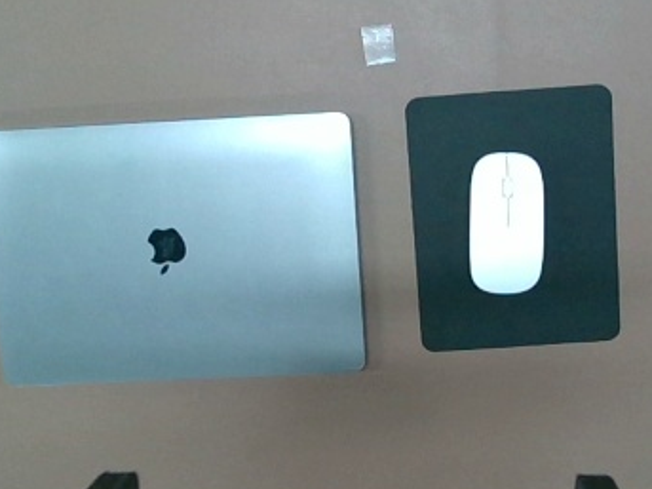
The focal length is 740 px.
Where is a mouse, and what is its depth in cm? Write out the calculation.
Position in the image: (506, 177)
Edge pixels: (506, 153), (506, 293)
Apparent size = 293 - 153 = 140 px
Real size ≈ 11.4 cm
Distance = focal length * real size / apparent size = 740 * 11.4 / 140 = 60.3 cm
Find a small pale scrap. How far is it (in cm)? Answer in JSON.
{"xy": [375, 35], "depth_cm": 57.9}
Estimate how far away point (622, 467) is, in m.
0.619
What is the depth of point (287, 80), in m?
0.585
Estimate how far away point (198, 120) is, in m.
0.589
